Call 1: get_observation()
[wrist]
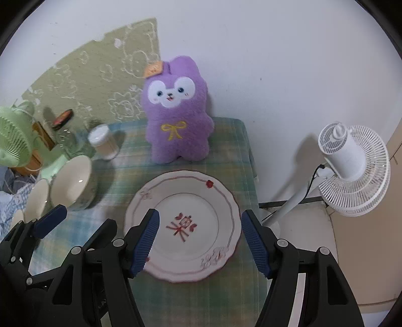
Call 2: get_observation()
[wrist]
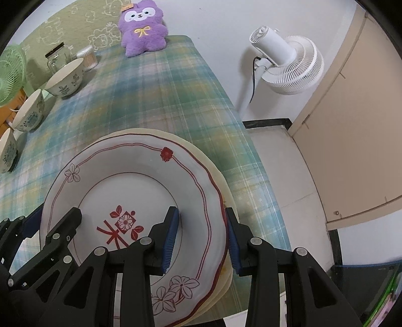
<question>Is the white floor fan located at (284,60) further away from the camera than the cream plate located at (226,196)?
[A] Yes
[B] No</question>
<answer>A</answer>
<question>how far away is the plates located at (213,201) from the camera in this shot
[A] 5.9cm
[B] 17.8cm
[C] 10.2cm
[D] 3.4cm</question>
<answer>C</answer>
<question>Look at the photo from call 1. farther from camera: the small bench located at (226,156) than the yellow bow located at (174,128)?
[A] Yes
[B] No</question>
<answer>A</answer>
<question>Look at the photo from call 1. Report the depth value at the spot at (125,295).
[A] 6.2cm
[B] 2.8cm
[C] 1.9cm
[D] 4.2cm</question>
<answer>D</answer>
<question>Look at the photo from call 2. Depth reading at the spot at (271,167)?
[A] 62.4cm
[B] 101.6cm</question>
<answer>B</answer>
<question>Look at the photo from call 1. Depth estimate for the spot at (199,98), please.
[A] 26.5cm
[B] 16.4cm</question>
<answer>A</answer>
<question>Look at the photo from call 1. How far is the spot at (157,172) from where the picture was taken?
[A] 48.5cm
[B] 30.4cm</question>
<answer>B</answer>
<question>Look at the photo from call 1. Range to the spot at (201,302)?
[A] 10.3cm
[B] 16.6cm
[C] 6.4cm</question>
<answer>B</answer>
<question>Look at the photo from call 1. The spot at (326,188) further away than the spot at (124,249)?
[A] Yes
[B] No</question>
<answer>A</answer>
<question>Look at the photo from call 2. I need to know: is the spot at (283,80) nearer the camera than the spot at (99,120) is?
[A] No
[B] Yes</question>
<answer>A</answer>
